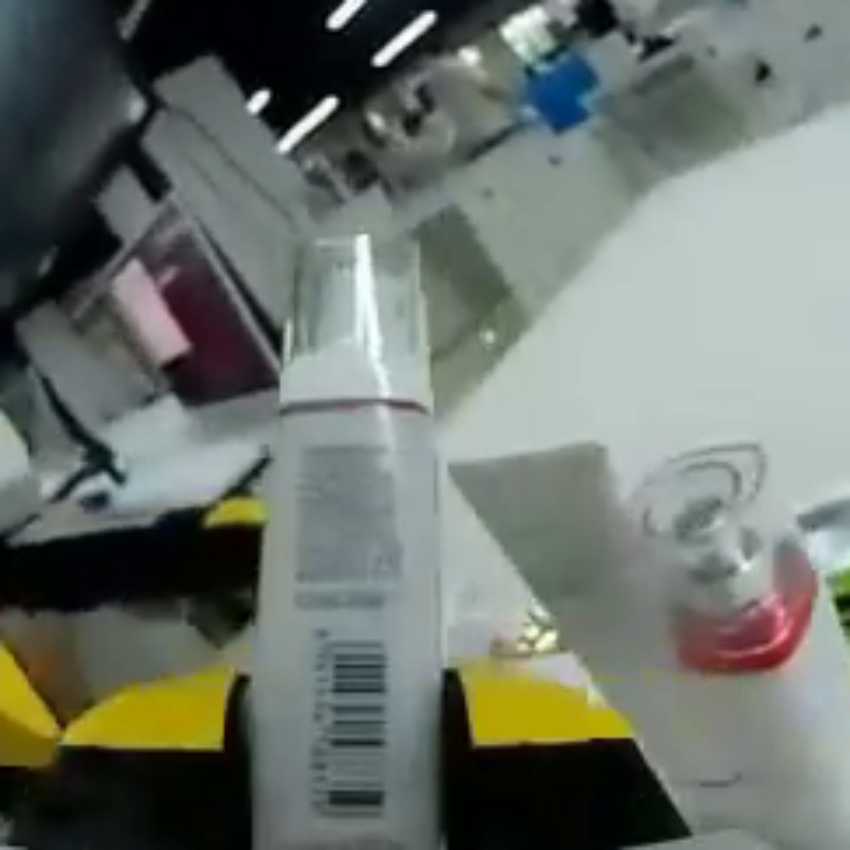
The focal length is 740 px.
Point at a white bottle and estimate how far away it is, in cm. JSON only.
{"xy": [344, 697], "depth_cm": 9.6}
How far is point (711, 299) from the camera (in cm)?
66.0
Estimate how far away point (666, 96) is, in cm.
185.4
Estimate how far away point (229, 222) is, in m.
4.545
